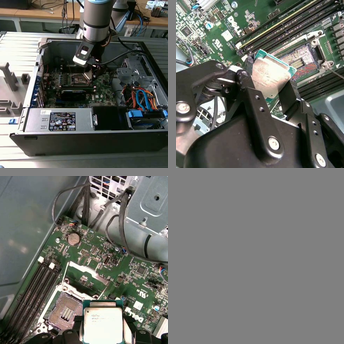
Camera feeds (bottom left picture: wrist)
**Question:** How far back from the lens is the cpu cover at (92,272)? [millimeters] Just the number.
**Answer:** 230

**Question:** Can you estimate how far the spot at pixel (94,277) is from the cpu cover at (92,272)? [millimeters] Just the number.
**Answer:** 8

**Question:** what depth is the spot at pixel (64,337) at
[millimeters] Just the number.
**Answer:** 101

